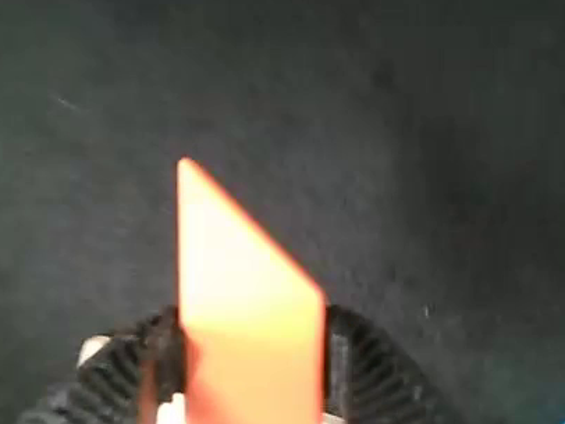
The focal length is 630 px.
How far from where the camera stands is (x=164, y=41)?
20.5 centimetres

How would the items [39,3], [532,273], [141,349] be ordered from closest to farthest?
[141,349] < [532,273] < [39,3]

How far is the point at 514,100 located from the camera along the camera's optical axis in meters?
0.19

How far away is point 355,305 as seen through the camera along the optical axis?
196 millimetres

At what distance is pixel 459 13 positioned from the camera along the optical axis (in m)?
0.19

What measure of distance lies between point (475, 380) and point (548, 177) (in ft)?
0.21

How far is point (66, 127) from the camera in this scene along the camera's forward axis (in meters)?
0.21

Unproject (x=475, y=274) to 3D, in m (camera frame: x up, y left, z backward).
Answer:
(-0.019, -0.058, -0.191)

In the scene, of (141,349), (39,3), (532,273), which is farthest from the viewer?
(39,3)

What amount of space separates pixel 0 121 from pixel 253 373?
14.4cm

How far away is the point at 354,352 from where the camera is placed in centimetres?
11.6

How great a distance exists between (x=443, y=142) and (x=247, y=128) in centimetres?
6.0

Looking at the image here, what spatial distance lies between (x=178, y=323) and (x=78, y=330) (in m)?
0.10

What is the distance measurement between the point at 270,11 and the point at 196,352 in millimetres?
118

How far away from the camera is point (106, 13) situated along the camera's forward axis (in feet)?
0.68

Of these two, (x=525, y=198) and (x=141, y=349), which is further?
(x=525, y=198)

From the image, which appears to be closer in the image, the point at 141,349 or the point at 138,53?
the point at 141,349

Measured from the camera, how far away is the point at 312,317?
4.58 inches

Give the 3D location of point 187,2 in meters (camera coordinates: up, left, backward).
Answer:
(0.067, 0.030, -0.203)

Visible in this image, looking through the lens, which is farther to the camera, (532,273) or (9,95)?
(9,95)

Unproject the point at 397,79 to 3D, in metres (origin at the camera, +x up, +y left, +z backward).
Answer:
(0.040, -0.034, -0.193)

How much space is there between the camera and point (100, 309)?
209mm
